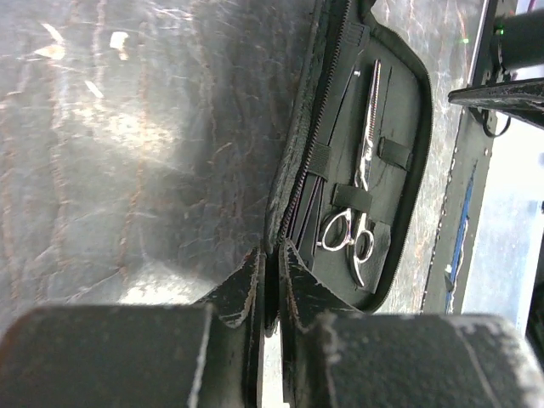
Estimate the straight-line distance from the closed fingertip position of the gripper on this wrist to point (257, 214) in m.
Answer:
0.05

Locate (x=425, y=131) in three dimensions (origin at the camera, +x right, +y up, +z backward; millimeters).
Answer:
(132, 66, -294)

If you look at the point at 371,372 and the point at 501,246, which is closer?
the point at 371,372

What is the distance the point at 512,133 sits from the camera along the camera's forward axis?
52.4 centimetres

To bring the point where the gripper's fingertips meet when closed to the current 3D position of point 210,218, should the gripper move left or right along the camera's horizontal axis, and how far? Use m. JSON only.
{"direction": "left", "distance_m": 0.033}

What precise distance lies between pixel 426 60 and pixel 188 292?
298 mm

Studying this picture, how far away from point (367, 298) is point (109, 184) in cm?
20.4

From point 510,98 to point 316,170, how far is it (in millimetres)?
114

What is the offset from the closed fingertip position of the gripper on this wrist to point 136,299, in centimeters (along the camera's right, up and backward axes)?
(-6.2, -2.5, -0.2)

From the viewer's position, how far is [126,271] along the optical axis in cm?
14.7

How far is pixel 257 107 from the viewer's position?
187 mm

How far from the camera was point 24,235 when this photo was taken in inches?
4.77

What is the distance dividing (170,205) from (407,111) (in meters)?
0.22

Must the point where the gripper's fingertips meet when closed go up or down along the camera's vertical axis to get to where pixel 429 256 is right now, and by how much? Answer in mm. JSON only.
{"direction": "down", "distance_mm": 37}

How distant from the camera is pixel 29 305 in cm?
12.4

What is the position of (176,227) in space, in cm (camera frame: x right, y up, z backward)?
(-4.9, -1.1, -16.1)

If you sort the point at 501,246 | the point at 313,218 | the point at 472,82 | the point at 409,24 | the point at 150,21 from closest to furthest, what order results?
the point at 150,21 < the point at 313,218 < the point at 409,24 < the point at 472,82 < the point at 501,246

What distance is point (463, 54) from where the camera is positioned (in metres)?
0.37

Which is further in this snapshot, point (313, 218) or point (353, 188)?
point (353, 188)

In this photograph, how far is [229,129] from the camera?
176 mm

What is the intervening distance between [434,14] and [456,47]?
6.0 centimetres

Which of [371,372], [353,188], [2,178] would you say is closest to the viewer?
[371,372]

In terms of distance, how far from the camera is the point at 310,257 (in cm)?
22.0

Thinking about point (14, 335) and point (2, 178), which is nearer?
point (14, 335)

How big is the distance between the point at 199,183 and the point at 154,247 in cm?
3.8

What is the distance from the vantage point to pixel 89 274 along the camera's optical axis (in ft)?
0.45

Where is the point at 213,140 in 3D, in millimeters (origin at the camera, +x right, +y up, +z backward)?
(-32, 33, -170)
